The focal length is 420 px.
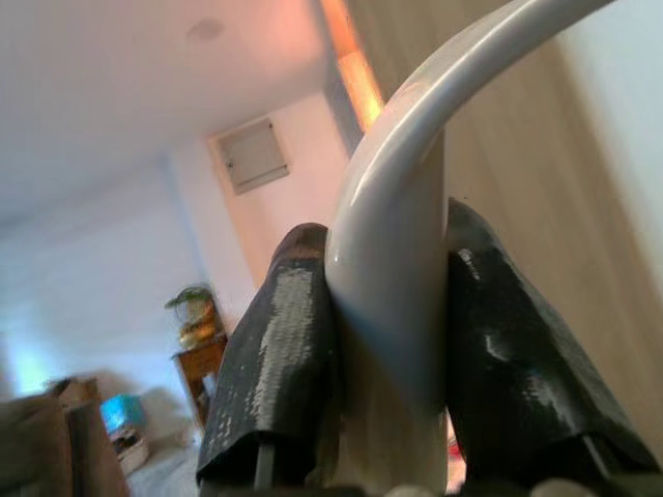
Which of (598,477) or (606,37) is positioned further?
(606,37)

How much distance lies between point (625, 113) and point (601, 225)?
245mm

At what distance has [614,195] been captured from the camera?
930 mm

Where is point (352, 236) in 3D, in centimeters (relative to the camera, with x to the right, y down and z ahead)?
(0.3, -0.1, 6.3)

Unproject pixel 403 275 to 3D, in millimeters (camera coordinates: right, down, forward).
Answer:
(11, 5, 64)

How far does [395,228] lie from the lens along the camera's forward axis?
6.3 cm

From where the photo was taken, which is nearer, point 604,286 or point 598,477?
point 598,477

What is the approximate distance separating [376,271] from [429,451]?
3.7cm

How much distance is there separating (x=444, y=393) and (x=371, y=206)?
0.113ft

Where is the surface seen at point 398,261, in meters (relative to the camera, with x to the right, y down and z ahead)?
(0.010, 0.003, 0.063)

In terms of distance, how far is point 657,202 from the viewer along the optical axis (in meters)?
0.824

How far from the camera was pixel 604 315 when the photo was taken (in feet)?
3.100

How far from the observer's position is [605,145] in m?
0.907

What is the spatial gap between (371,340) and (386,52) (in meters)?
1.081

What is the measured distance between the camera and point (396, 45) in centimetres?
102.0

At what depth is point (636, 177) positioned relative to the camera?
2.797 ft

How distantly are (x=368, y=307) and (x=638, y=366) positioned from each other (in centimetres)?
114.5

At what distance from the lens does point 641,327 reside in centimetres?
93.6

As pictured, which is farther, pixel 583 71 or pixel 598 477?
pixel 583 71

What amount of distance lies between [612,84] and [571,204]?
0.256 m

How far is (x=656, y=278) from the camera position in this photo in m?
0.903
